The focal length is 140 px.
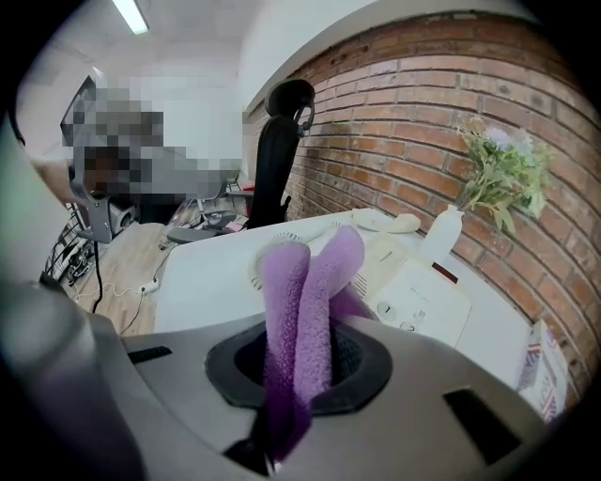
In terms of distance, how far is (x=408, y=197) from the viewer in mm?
359

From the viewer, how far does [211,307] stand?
5.94 inches

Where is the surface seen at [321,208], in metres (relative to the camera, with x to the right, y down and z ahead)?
(0.106, -0.172, 0.762)

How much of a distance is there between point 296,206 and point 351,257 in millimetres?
966

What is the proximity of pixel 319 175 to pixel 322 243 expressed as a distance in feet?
1.80

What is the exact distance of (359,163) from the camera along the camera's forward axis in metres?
0.48

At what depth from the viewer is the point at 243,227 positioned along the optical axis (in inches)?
33.93

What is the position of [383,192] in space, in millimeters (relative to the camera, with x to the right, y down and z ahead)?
(277, -161, 431)

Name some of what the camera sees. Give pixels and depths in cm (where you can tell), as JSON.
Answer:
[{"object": "cloth", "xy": [306, 281]}, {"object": "phone", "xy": [419, 299], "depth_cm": 11.5}]

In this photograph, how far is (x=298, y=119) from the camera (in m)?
0.47

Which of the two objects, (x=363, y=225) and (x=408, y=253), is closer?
(x=408, y=253)

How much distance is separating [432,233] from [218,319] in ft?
1.32

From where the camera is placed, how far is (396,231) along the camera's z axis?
332mm

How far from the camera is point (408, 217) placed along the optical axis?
33.0cm

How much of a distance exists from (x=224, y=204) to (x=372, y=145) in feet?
8.18

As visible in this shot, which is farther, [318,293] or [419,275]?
[419,275]

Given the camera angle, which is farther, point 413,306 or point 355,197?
point 355,197

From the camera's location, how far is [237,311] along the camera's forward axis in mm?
153
